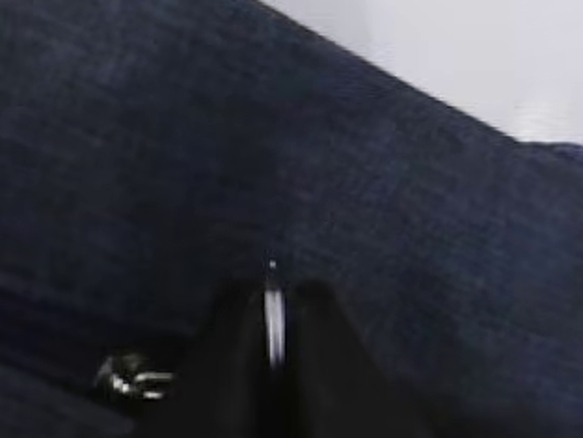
Depth-wise, the point at (418, 69) exceeds the point at (328, 317) by twenty-two centimetres.
The z-distance from the camera to the point at (472, 53) is thirty-three centimetres.
The distance from the camera to the point at (513, 62) is thirty-four centimetres.
The depth of the point at (230, 437) is eight centimetres.
The point at (351, 34) is more remote from the camera than the point at (298, 397) by twenty-three centimetres.
The vector from the point at (513, 62) to the point at (230, 437) has a length of twenty-eight centimetres.
